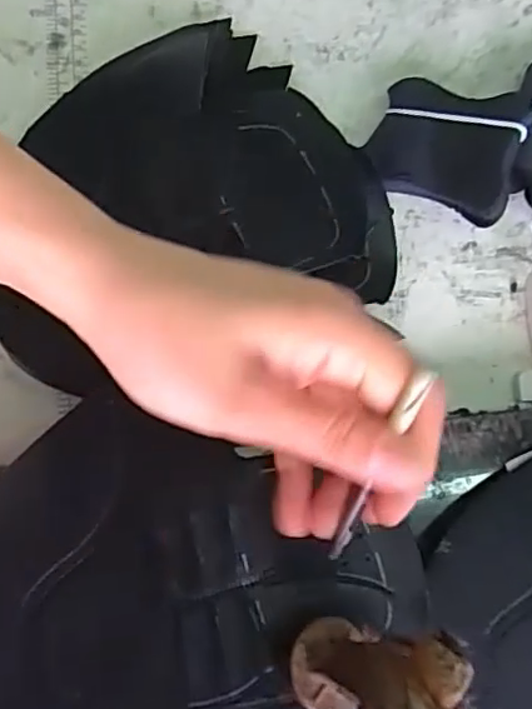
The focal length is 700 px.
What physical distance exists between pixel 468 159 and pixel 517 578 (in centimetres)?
19.5

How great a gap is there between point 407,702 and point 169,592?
11.2cm

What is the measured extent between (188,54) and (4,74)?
0.105 metres

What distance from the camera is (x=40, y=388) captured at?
13.54 inches

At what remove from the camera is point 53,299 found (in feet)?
0.770

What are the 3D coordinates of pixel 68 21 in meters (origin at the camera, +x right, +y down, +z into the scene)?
(-0.112, -0.188, 0.376)

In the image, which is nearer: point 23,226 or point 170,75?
point 23,226

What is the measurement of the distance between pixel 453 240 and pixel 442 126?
0.196 ft

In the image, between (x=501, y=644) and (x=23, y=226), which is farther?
(x=501, y=644)

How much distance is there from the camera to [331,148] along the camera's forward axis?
0.363 meters

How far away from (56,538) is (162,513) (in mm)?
43

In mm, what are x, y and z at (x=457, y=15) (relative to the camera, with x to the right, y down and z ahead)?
(112, -199, 401)

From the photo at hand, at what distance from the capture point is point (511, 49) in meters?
0.400

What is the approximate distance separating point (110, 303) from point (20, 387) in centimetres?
14.4

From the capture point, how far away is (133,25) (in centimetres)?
37.6

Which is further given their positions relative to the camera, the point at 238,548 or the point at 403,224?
the point at 403,224

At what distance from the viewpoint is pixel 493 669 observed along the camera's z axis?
29.5cm

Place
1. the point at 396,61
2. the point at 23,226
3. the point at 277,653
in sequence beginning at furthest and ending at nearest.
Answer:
1. the point at 396,61
2. the point at 277,653
3. the point at 23,226

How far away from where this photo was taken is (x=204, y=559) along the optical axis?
0.920 ft

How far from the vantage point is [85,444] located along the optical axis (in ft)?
0.939

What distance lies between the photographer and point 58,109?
1.145ft

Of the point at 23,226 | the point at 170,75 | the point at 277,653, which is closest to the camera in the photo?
the point at 23,226

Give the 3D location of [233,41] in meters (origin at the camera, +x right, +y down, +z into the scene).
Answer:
(-0.018, -0.176, 0.379)
